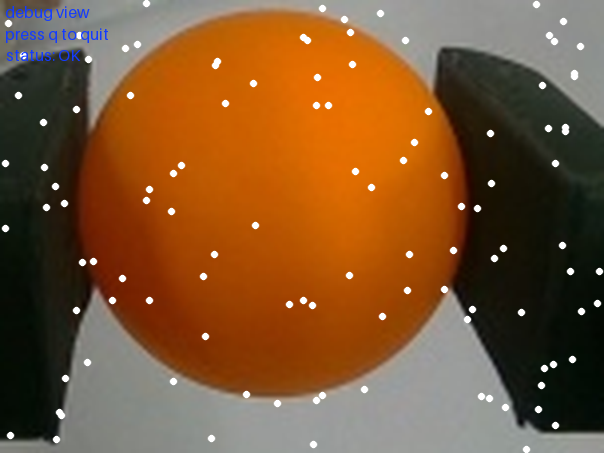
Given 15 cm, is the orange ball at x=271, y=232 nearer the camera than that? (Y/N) Y.
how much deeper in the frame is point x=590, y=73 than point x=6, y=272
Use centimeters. 21.9 cm.
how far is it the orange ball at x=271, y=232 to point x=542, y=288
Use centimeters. 2.5 cm.
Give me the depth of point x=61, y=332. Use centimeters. 8.4 cm.
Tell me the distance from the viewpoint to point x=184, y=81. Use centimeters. 9.1 cm.
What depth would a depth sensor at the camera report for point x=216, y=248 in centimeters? 8.5 cm.
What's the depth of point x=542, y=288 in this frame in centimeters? 8.3 cm.
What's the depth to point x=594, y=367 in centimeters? 8.5 cm.
